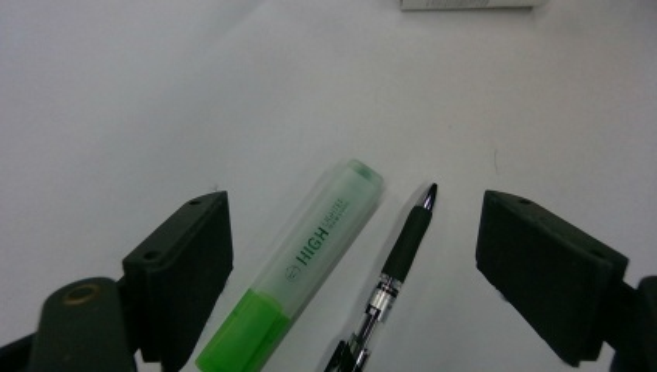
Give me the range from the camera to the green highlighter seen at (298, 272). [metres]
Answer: 0.156 metres.
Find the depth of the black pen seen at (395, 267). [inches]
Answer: 6.4 inches.
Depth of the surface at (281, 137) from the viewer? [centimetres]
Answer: 18.7 centimetres.
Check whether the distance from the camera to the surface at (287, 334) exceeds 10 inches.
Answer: No.
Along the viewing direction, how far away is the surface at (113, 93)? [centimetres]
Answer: 19.0 centimetres.
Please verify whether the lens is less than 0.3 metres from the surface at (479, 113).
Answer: Yes.
